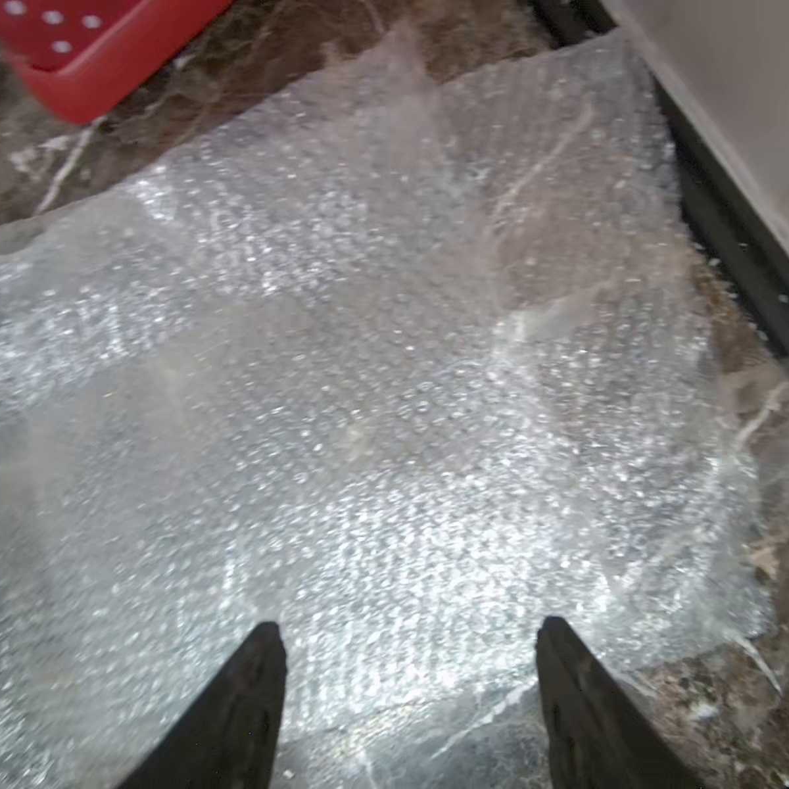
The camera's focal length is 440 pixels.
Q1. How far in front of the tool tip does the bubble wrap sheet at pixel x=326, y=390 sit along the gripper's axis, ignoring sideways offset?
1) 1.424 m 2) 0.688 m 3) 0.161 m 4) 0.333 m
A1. 3) 0.161 m

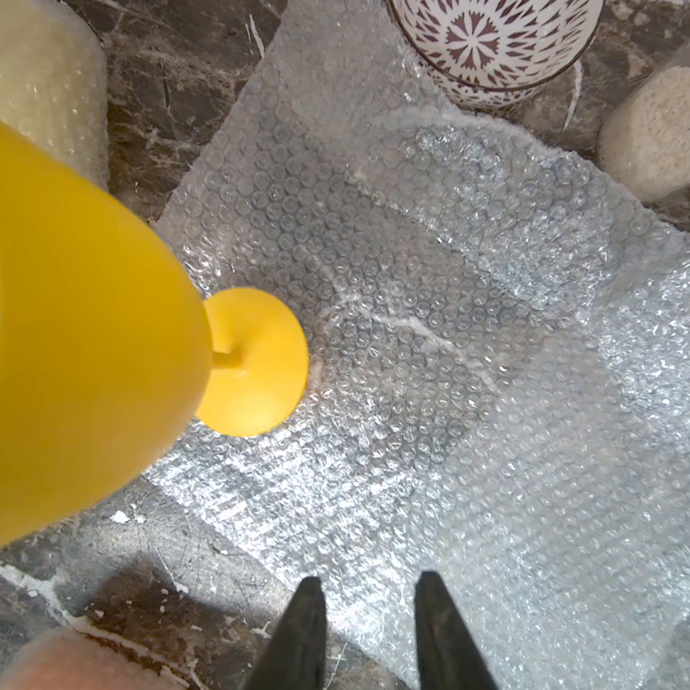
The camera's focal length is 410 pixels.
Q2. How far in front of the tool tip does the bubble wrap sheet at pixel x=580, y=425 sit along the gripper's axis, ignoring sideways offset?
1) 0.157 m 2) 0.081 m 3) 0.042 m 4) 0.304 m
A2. 1) 0.157 m

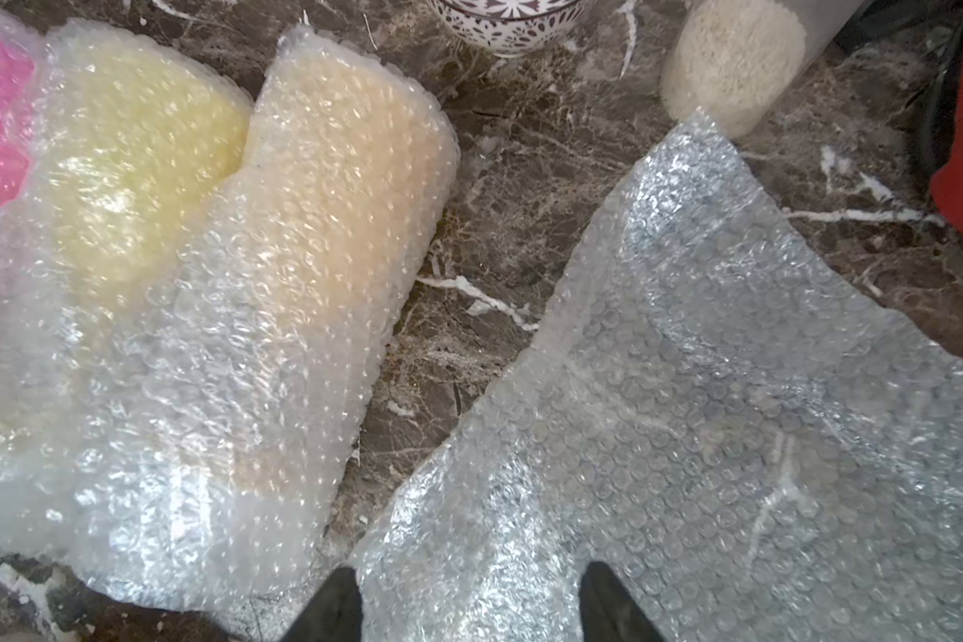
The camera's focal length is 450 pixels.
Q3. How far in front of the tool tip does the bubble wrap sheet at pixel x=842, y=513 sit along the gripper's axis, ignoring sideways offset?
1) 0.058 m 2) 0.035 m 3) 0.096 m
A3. 3) 0.096 m

